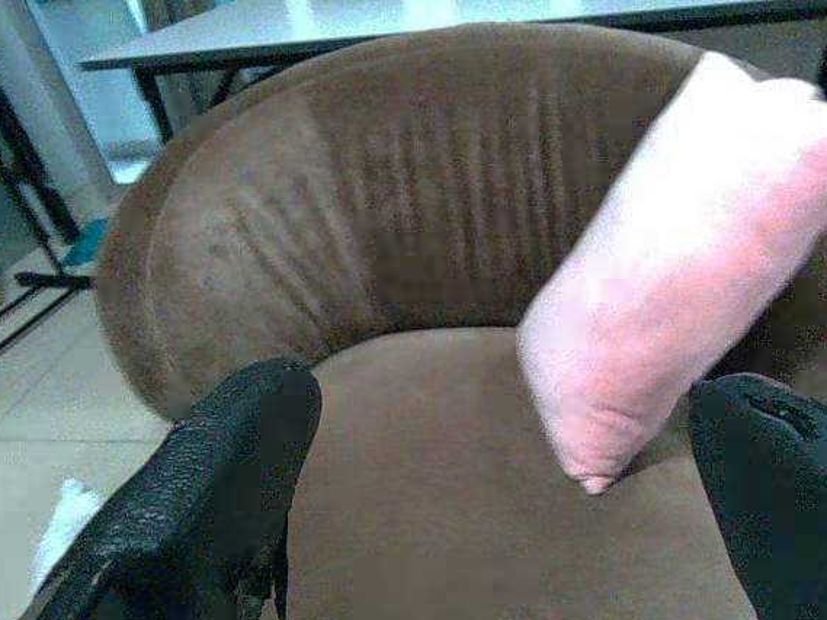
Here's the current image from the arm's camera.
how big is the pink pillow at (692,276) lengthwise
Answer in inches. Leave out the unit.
14.9
